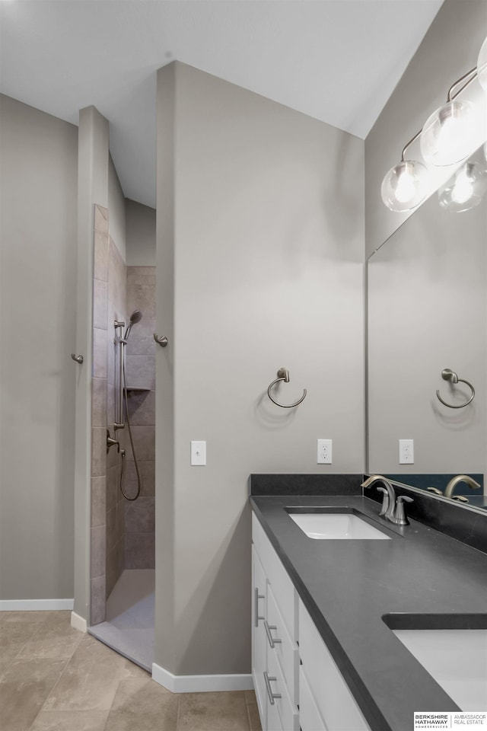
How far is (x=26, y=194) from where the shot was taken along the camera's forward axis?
10.9 ft

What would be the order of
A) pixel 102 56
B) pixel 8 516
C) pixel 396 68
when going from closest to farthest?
pixel 396 68, pixel 102 56, pixel 8 516

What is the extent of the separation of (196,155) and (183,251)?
0.47 meters

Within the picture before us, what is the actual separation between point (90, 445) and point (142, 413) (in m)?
1.05

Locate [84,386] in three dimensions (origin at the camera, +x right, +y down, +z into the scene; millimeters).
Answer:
(-946, 124, 3004)

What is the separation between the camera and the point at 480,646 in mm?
967

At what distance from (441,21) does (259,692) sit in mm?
2578

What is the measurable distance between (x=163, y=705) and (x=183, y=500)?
0.85m

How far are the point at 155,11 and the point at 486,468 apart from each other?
2.19 m

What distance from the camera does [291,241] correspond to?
2.43 metres

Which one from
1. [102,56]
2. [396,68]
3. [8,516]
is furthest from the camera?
[8,516]

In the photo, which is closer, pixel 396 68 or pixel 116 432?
pixel 396 68

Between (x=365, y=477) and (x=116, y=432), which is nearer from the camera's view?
(x=365, y=477)

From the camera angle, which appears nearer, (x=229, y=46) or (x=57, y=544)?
(x=229, y=46)

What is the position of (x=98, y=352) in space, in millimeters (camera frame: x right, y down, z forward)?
(-871, -75, 3041)

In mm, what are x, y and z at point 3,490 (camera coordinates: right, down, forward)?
(-1520, 792, 3205)

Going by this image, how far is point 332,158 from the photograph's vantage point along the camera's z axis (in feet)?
8.13

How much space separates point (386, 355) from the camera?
2180 mm

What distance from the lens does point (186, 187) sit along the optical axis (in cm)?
237

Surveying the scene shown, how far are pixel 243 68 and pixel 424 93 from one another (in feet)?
2.87

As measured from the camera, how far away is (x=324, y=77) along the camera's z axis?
2.24 m

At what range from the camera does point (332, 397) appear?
7.90 feet

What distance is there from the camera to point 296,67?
2.24 m
